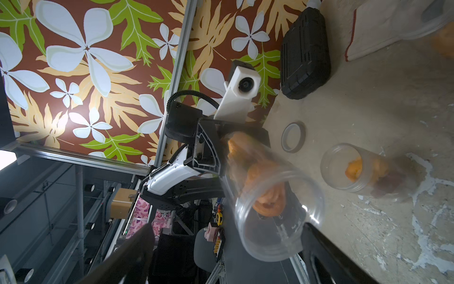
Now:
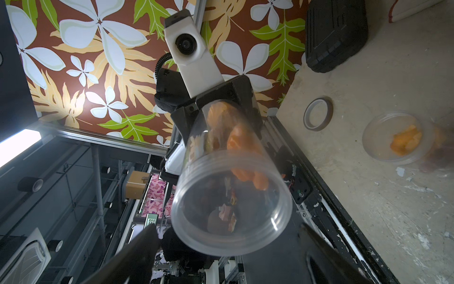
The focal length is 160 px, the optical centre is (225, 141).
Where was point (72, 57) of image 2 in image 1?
[57, 79]
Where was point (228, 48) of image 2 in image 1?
[211, 74]
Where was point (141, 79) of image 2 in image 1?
[126, 101]
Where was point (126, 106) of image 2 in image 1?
[110, 126]
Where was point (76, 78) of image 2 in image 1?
[60, 99]
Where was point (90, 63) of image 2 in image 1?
[75, 86]
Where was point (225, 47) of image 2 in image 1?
[208, 73]
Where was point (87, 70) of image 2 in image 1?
[72, 92]
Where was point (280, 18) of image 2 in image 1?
[258, 49]
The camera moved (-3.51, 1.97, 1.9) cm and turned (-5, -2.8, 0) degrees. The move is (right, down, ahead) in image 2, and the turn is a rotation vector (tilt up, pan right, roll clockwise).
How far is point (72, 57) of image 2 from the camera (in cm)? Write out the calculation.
Match in image 1: (57, 79)
Lens distortion: small, but non-square pixels can throw off triangulation
Depth: about 54.2 cm
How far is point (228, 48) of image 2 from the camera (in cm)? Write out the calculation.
Match in image 1: (211, 74)
Lens distortion: small, but non-square pixels can throw off triangulation
Depth: about 59.0 cm
